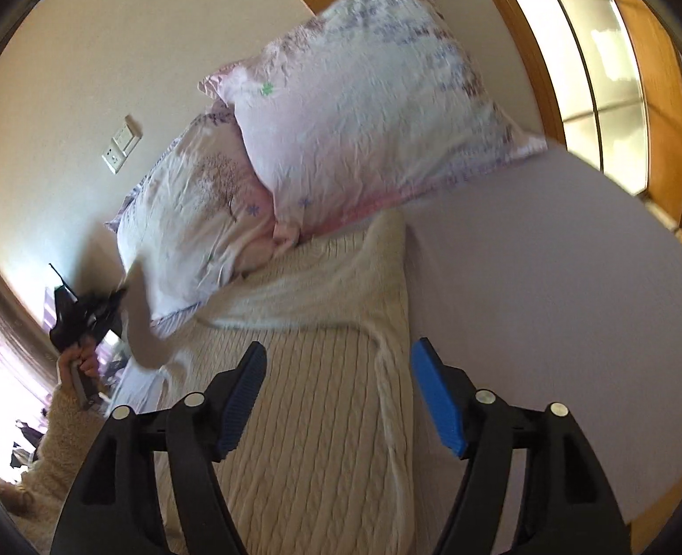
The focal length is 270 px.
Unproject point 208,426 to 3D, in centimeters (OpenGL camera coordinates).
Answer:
(-4.1, -4.6, -6.7)

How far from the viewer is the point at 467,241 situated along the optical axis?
271mm

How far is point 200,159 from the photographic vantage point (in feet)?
1.437

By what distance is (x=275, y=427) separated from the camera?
0.769 ft

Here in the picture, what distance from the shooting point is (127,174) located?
21.55 inches

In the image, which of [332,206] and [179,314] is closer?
[332,206]

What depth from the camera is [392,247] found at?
12.52 inches

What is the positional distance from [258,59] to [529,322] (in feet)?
1.775

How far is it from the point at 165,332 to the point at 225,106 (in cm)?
52.7

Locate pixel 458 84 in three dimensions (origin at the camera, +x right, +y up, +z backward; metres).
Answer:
(0.156, 0.254, -0.267)

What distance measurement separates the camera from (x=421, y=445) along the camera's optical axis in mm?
165

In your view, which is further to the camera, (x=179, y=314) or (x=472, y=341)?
(x=179, y=314)

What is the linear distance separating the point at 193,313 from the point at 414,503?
1.676ft

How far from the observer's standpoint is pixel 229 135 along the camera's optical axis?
0.439 metres

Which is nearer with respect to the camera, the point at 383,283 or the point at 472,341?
the point at 472,341

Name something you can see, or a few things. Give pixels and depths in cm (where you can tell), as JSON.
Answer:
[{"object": "lilac bed sheet", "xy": [539, 297], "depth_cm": 18.4}, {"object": "cream cable-knit garment", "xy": [323, 385]}, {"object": "raised sleeve", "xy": [143, 323]}, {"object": "wooden-framed window", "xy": [605, 98]}, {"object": "wall switch", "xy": [121, 145]}]

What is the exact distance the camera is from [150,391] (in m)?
0.420

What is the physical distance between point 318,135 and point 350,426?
370 mm
